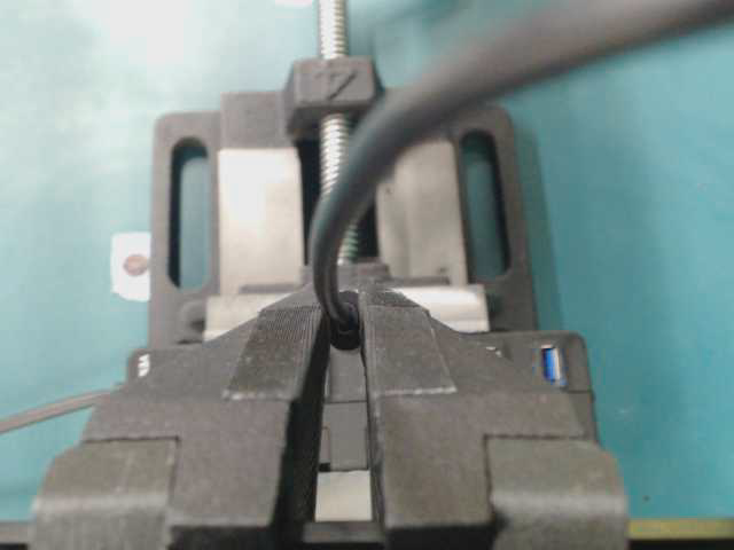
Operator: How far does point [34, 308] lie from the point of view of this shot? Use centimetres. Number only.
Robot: 31.5
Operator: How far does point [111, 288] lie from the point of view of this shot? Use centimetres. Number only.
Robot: 31.9
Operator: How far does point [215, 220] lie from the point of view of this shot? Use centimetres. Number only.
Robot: 31.8
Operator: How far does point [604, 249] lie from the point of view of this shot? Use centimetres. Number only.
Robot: 33.4
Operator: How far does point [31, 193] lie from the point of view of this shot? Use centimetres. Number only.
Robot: 32.9
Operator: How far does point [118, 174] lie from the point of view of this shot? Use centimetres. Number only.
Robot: 33.3
